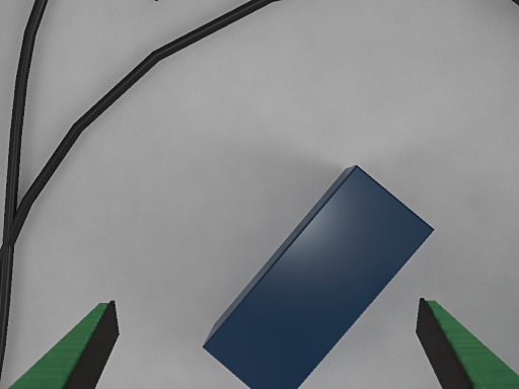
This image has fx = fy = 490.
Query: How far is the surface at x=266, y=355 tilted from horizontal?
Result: 0 degrees.
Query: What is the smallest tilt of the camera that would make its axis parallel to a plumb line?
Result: 3 degrees.
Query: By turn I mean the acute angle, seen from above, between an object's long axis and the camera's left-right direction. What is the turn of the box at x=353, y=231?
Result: 50 degrees.
